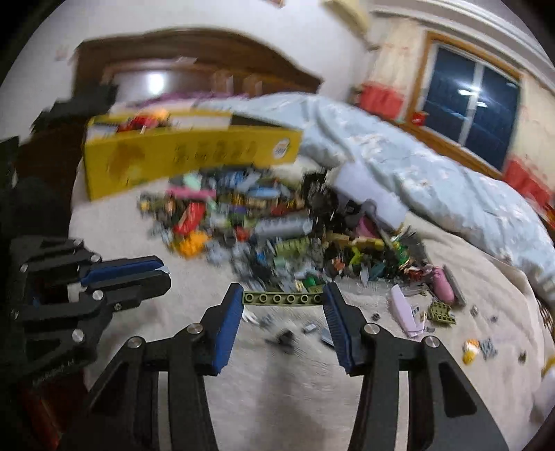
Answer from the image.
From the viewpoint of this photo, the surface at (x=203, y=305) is 15.3cm away.
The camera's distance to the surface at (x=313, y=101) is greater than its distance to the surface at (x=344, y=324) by 79.6cm.
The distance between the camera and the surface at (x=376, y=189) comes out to 25.4cm.
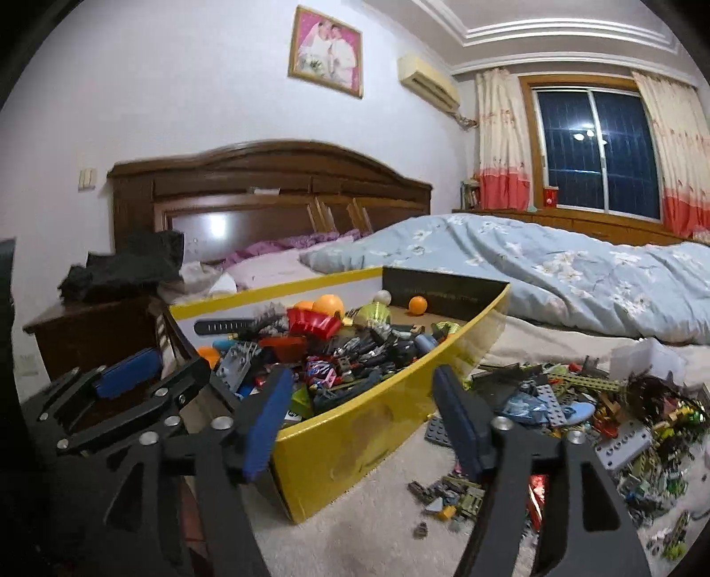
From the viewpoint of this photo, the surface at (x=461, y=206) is 256.4cm away.
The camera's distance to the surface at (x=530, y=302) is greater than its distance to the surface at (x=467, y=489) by 35.2cm.
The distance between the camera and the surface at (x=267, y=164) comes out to 109.4cm.
